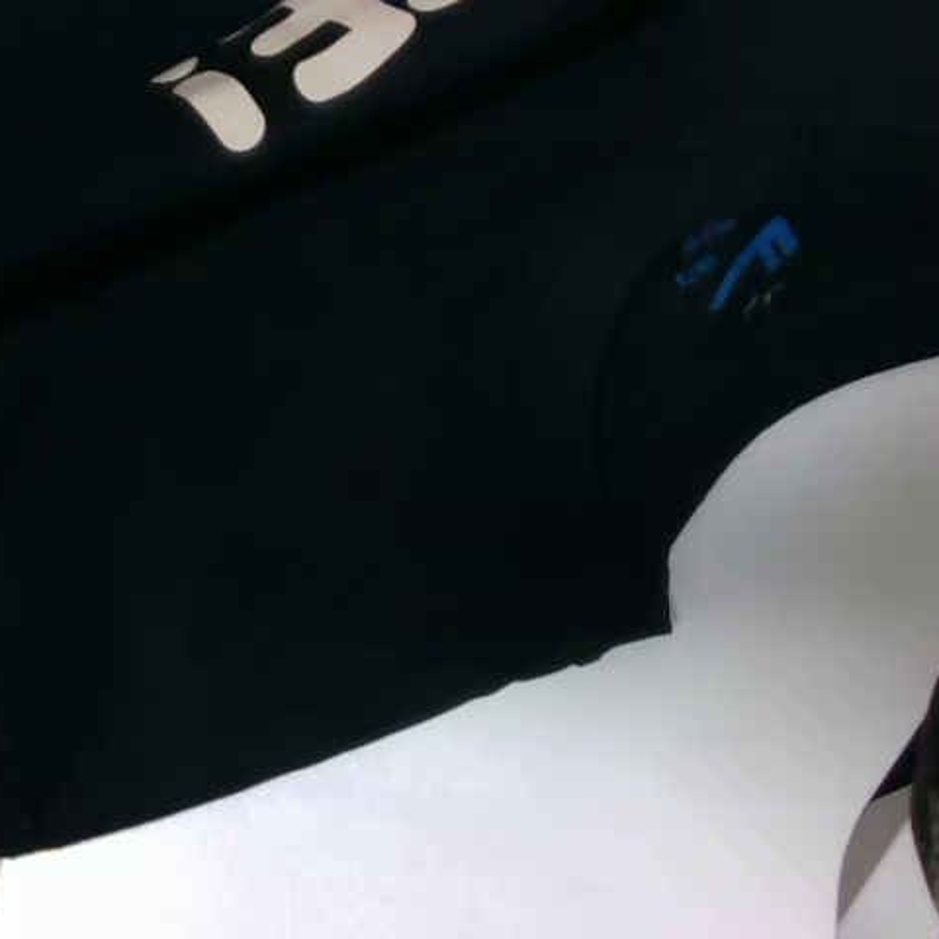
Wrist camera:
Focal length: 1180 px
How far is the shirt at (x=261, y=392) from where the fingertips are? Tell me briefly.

Something like 19.5 centimetres.

